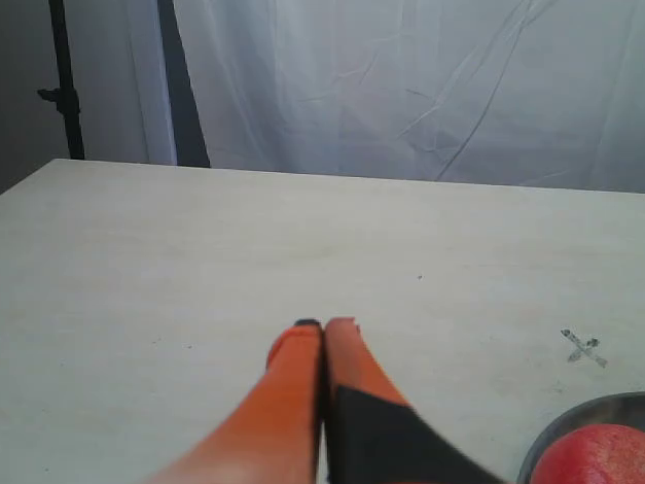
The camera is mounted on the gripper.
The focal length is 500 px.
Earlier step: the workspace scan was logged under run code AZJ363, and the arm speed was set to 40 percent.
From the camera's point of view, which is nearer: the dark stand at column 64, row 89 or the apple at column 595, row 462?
When the dark stand at column 64, row 89 and the apple at column 595, row 462 are compared by distance to the camera, the closer is the apple.
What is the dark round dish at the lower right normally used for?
It is normally used for holding or serving food.
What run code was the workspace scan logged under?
The workspace scan was logged under run code AZJ363.
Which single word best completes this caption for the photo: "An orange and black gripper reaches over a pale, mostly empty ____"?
Table
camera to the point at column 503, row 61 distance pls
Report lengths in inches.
Seen from the camera, the point at column 503, row 61 lies at a depth of 30.0 inches.
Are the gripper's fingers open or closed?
Closed, or nearly so
